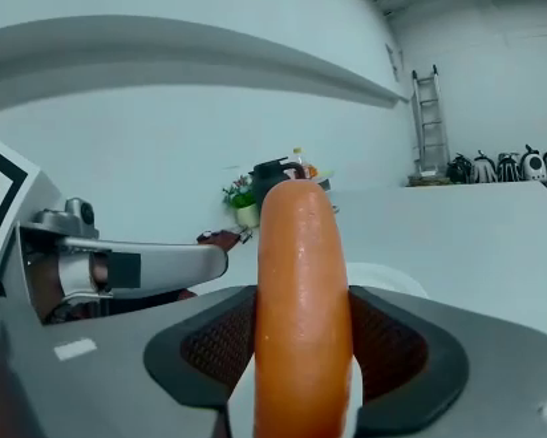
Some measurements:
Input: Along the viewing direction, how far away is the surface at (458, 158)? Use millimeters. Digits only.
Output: 2062
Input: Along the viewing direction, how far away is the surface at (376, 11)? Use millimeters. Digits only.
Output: 1668
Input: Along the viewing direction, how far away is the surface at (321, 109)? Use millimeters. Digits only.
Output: 1143
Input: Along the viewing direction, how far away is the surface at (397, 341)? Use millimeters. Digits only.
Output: 64
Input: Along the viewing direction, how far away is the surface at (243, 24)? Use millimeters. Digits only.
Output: 556
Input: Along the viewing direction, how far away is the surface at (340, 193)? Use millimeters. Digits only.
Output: 858
